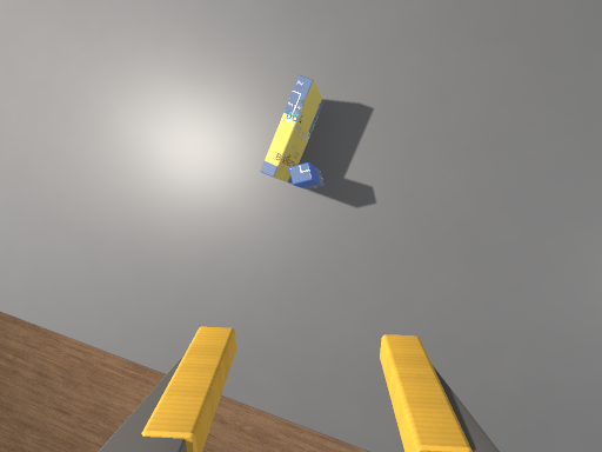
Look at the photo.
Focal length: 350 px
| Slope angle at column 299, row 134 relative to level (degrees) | 90° |
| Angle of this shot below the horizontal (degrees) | 78° |
